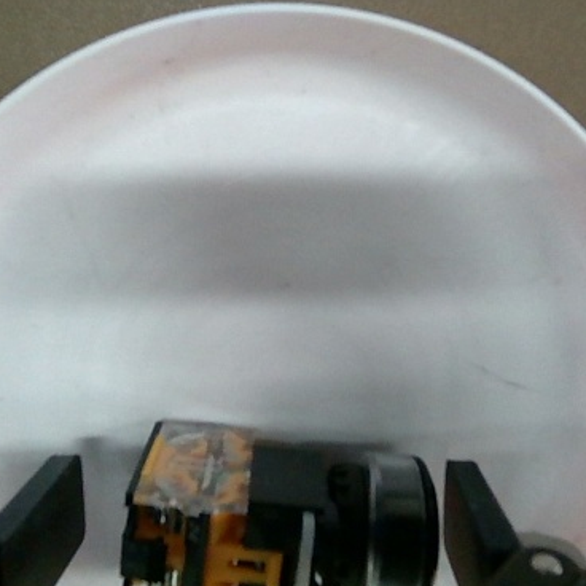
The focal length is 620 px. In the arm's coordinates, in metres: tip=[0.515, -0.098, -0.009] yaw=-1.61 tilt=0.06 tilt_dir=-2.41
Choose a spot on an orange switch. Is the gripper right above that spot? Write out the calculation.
Orange switch: at (274, 519)
Going straight down, the gripper lands at: (268, 475)
Gap right in the picture ≈ 0.003 m
Gap up in the picture ≈ 0.009 m (measured parallel to the ground, though from here the point appears below the landing spot)
Picture right, in the arm's axes = (cos(yaw), sin(yaw)) = (cos(-1.61), sin(-1.61)) = (-0.039, -0.999)
Picture up, in the arm's axes = (-sin(yaw), cos(yaw)) = (0.999, -0.039)
Move = gap right * picture right + gap up * picture up = 0.003 * (-0.039, -0.999) + 0.009 * (0.999, -0.039) = (0.009, -0.003) m
New position = tip + move = (0.515, -0.098) + (0.009, -0.003) = (0.524, -0.101) m
Distance to move = sqrt(0.009^2 + (-0.003)^2) = 0.009 m
Lined up (within 0.02 m)? 0.009 < 0.02, so yes
